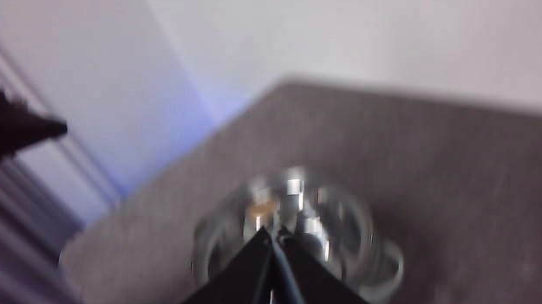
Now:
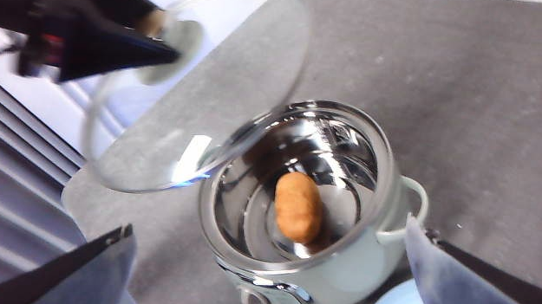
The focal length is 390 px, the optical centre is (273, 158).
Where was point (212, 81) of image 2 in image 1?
[213, 157]
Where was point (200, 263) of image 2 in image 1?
out of view
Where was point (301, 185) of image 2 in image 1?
hidden
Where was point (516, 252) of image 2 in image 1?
out of view
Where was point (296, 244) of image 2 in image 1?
out of view
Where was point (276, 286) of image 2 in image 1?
out of view
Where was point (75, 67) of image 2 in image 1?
moved
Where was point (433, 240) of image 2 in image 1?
on the gripper
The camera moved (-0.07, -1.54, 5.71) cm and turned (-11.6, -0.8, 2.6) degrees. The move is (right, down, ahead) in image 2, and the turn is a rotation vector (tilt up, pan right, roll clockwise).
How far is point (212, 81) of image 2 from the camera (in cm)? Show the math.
Same point in image 1: (213, 157)
Lens distortion: small
With the camera's turn undone = (213, 157) rotated by (11.6, 0.8, -2.6) degrees = (216, 80)
Shift in x = 216 − 212 = 4 px, too small to triangulate
Estimated depth ≈ 85.9 cm
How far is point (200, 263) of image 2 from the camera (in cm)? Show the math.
Same point in image 1: out of view, so can't triangulate
Estimated depth ≈ 58.5 cm
